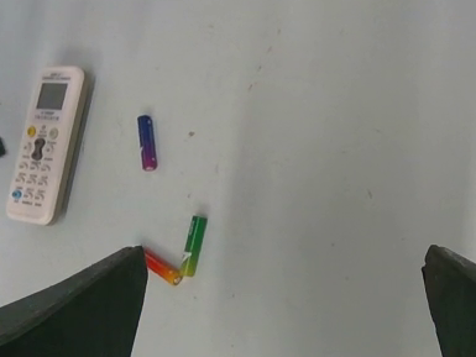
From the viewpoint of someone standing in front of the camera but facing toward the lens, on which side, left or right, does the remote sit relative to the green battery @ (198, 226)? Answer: Right.
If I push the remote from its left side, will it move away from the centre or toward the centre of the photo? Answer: Toward the centre.
